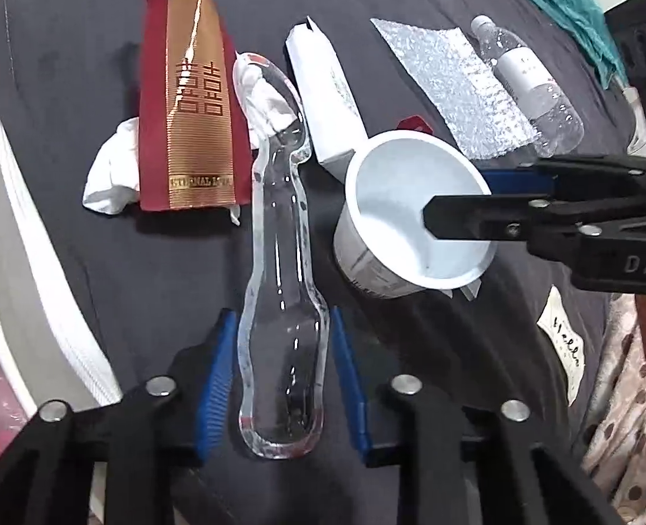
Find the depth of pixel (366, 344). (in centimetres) 9.7 centimetres.
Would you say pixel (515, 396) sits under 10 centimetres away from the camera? No.
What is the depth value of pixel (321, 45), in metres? 0.208 metres.
